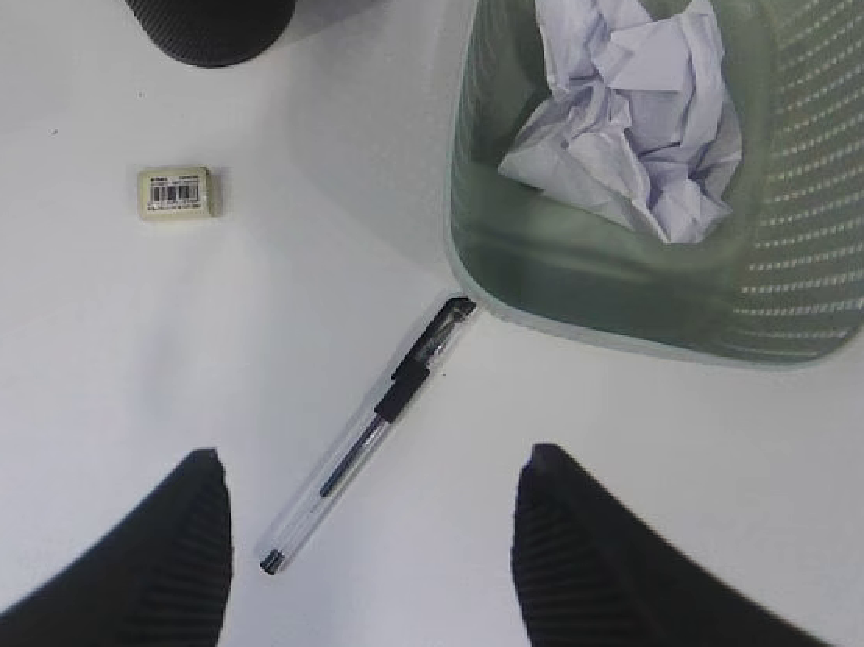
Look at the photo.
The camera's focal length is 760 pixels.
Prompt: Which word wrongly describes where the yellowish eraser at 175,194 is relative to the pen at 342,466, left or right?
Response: right

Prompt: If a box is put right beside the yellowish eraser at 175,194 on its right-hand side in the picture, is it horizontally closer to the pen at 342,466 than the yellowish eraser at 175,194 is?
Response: yes

